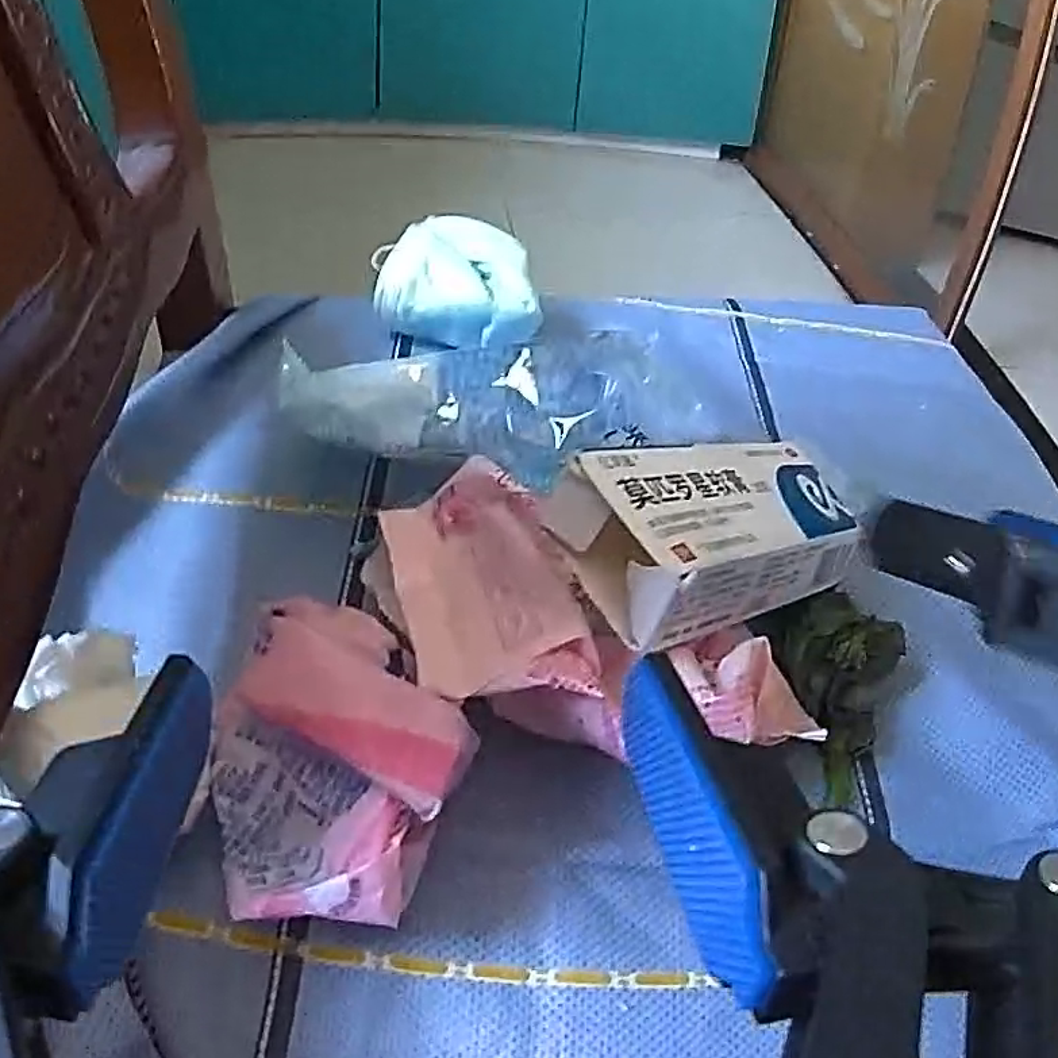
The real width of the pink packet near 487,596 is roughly 4 centimetres.
